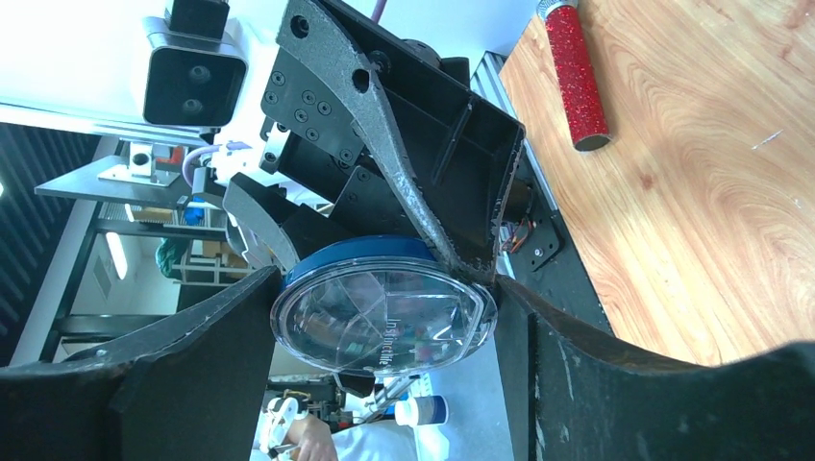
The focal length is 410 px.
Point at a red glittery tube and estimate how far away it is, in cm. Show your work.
Position in the image: (564, 19)
Edges: (558, 77), (592, 69)
Size in the image = sqrt((592 - 558)^2 + (77 - 69)^2) = 35 px
True size ≈ 3.9 cm
Distance = focal length * true size / size in the image = 410 * 3.9 / 35 = 45.7 cm
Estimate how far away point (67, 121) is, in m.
0.723
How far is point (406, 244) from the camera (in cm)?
12.4
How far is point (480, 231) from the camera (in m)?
0.128
